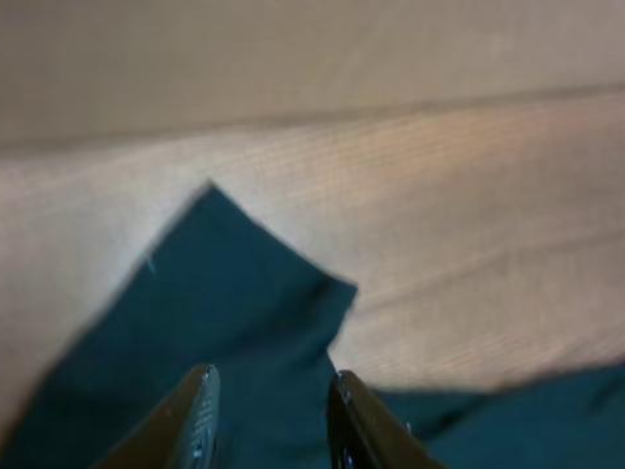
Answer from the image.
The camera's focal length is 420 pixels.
left or right from the jaws to the dark fabric at 227,304 ... left
TCP approach offset of the dark fabric at 227,304 (millimeters) ... 179
